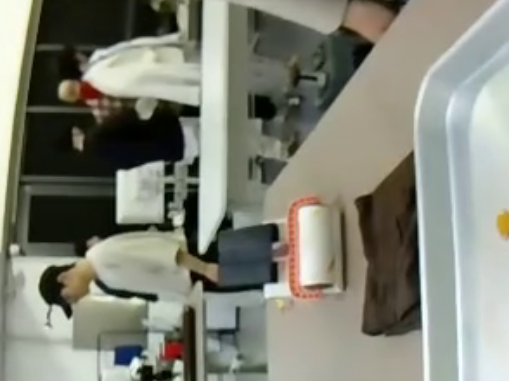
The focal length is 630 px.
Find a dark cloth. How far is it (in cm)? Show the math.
Location: (386, 210)
Edge pixels: (384, 179), (393, 334)
Span in pixels = sqrt((393 - 384)**2 + (334 - 179)**2) = 155 px
True span ~ 16.5 cm
Distance from the camera = focal length * true span / span in pixels = 630 * 16.5 / 155 = 67.1 cm
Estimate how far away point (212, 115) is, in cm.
213.0
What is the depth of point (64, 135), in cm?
539.3
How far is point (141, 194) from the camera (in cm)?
480.8
